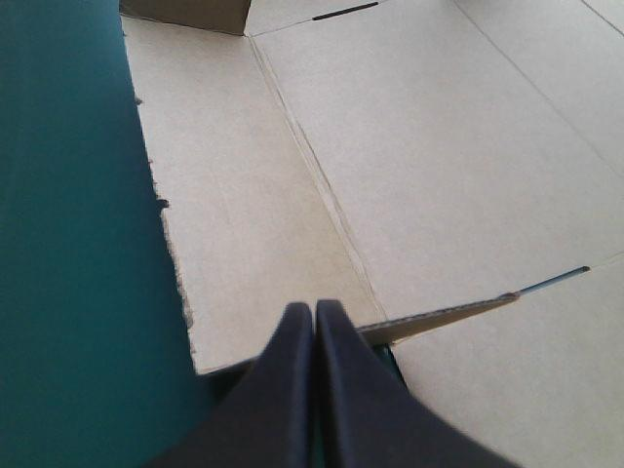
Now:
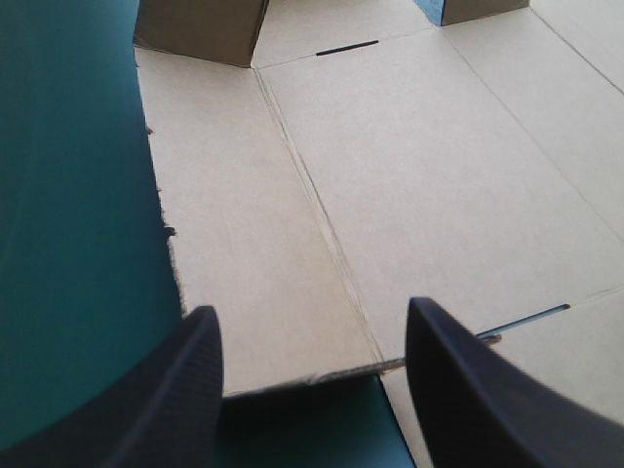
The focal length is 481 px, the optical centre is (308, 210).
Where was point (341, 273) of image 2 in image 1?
[346, 242]
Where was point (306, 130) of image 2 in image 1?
[305, 97]
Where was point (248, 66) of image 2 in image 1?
[241, 34]
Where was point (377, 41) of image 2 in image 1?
[377, 3]
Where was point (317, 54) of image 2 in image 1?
[314, 18]
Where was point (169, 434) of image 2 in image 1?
on the gripper
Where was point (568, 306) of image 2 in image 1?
[588, 268]
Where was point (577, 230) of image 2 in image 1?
[595, 190]
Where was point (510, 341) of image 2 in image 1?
[527, 307]
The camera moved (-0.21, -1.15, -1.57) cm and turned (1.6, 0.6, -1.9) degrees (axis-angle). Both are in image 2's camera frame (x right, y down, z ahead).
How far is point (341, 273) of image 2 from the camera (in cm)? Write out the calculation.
Match in image 1: (346, 242)
Lens distortion: small
Without the rotation = (346, 242) rotated by (-1.6, -0.6, 1.9) degrees = (340, 257)
Parallax in y = 257 - 273 = -16 px
Pixels from centre = 257 - 210 = 47 px
Depth = (focal length * move down - pixels from centre * move ahead) / parallax = (481 * (-1.15) - 47 * (-1.57)) / (-16) = (-553.15 - (-73.79)) / (-16) = -479.36 / (-16) = 30.0 cm
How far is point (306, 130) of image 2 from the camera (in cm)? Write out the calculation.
Match in image 1: (305, 97)
Lens distortion: small
Without the rotation = (305, 97) rotated by (-1.6, -0.6, 1.9) degrees = (304, 111)
Parallax in y = 111 - 130 = -19 px
Pixels from centre = 111 - 210 = -99 px
Depth = (focal length * move down - pixels from centre * move ahead) / parallax = (481 * (-1.15) - (-99) * (-1.57)) / (-19) = (-553.15 - 155.43) / (-19) = -708.58 / (-19) = 37.3 cm
